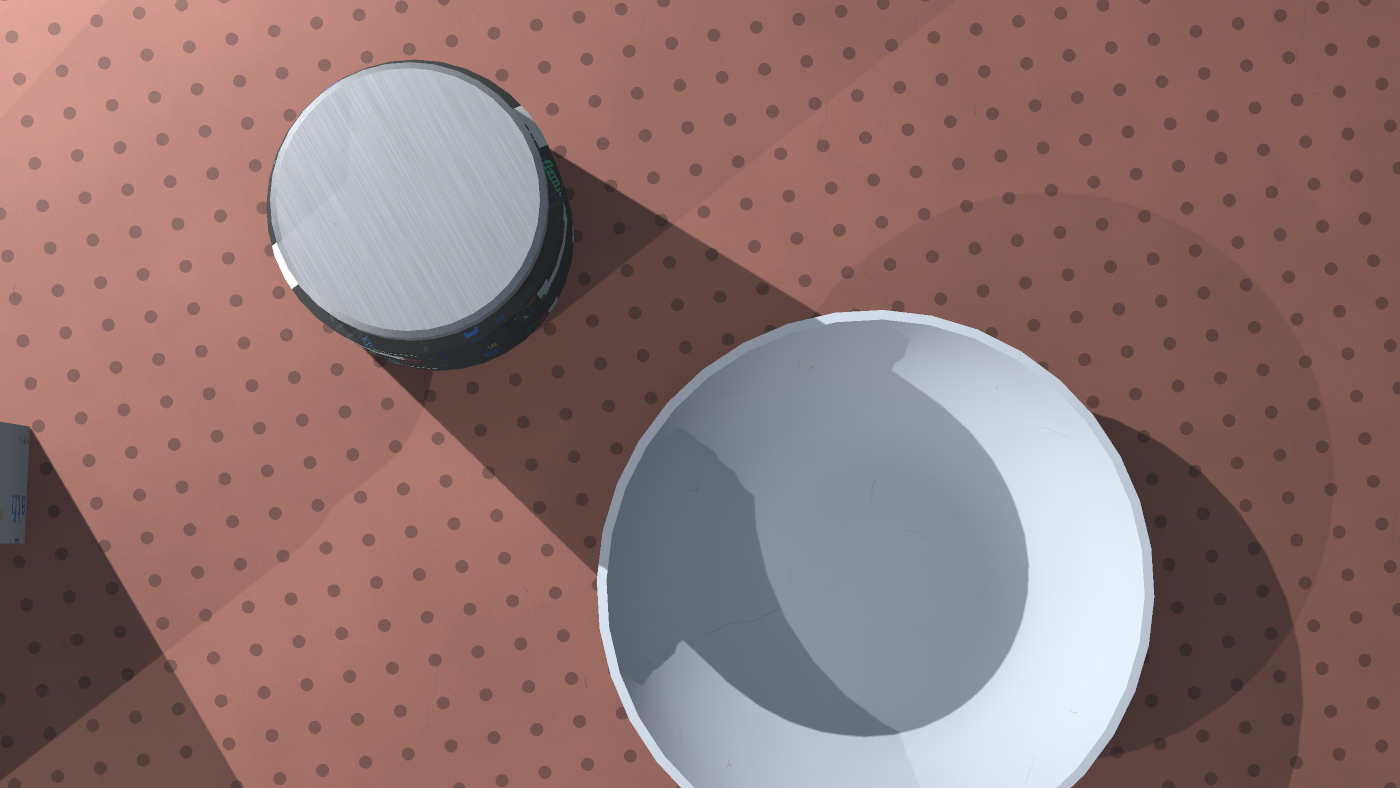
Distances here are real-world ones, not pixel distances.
[INFO] spatial distance the spot at pixel (666, 620) to the spot at pixel (963, 759): 104mm
[INFO] the bowl at (875, 566) distance from viewpoint: 1039mm
[INFO] the jar at (421, 215) distance from lens: 927mm
[INFO] the spot at pixel (1006, 166) range from camera: 1049mm
[INFO] the spot at pixel (745, 333) depth estimate: 1047mm
[INFO] the spot at pixel (963, 759) distance from lens: 1029mm
[INFO] depth to the spot at pixel (1095, 189): 1049mm
